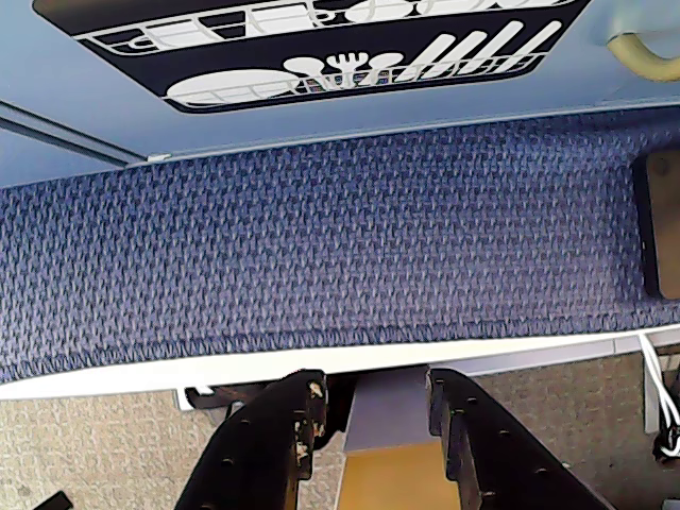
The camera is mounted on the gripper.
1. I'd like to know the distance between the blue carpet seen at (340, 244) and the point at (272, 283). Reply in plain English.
The distance is about 3.0 centimeters.
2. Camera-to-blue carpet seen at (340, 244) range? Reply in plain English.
About 26.5 centimeters from the camera.
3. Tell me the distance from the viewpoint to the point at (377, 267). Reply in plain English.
Estimated at 26.5 centimeters.
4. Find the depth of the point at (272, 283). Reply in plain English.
That's 26.6 centimeters.
